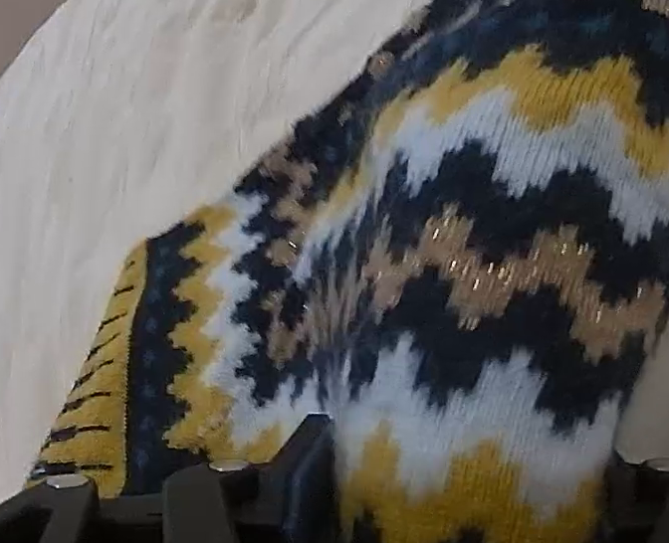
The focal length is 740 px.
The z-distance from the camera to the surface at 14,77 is 27.7 inches.
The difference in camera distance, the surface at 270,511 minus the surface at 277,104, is -9.1 inches.
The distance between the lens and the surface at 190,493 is 3.6 inches.
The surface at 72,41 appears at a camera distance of 24.3 inches.
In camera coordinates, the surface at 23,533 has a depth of 3.4 inches.
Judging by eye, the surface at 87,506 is 3.5 inches from the camera.
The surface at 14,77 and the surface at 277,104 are 19.8 inches apart.
